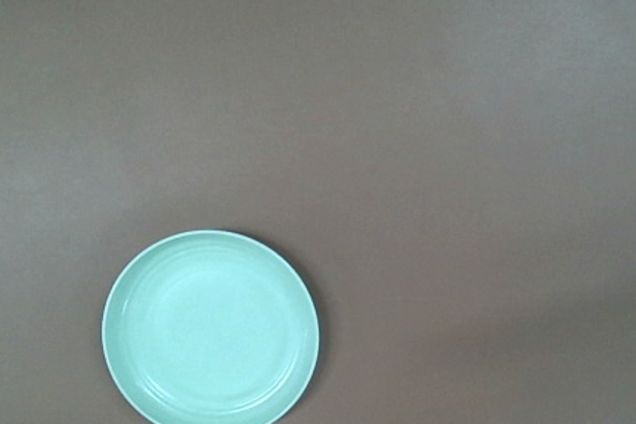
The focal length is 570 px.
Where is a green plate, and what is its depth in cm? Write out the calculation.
Position in the image: (208, 321)
Edge pixels: (102, 335), (318, 335)
Size in pixels = 318 - 102 = 216 px
Physical size ≈ 19.9 cm
Depth = focal length · physical size / size in pixels = 570 · 19.9 / 216 = 52.5 cm
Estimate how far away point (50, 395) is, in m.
0.559
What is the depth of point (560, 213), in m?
0.535
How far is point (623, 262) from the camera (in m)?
0.544
